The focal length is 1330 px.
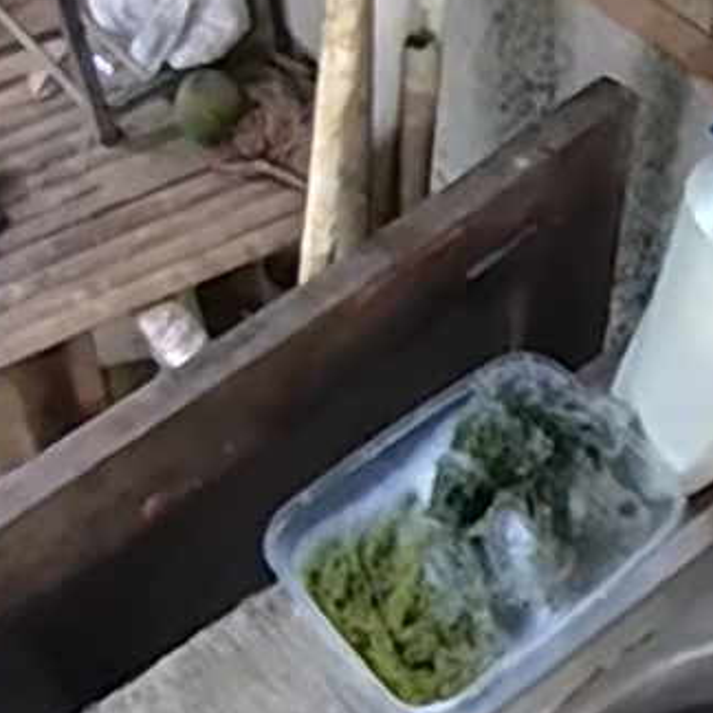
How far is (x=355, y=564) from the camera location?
618 millimetres

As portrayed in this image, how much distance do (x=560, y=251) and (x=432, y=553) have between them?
24.5 centimetres

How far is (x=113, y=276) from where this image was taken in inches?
40.52

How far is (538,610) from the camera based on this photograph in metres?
0.616

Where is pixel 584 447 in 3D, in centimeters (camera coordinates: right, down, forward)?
(10.6, 4.2, 62.7)

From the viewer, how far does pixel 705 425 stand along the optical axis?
0.588 meters

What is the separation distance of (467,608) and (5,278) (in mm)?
558

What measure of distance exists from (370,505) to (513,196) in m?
0.188

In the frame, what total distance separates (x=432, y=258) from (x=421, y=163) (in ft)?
0.366

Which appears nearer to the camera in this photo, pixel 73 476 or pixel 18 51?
pixel 73 476

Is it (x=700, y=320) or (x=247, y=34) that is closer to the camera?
(x=700, y=320)

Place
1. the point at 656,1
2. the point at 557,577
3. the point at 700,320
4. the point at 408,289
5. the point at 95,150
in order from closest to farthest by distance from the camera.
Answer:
the point at 700,320 → the point at 557,577 → the point at 408,289 → the point at 656,1 → the point at 95,150

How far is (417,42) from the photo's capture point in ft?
2.433

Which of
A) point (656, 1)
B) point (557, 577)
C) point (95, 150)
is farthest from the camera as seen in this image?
point (95, 150)

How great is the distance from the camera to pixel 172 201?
1097mm

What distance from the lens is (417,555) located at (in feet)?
2.032

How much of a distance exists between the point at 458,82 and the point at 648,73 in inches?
7.99

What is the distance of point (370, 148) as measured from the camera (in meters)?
0.764

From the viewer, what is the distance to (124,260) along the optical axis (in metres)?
1.043

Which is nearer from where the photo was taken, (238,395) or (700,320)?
(700,320)

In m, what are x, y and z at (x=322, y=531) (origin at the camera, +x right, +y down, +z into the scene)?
(-0.016, 0.081, 0.627)

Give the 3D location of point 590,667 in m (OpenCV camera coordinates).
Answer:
(0.103, 0.137, 0.599)

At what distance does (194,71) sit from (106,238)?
0.183 meters
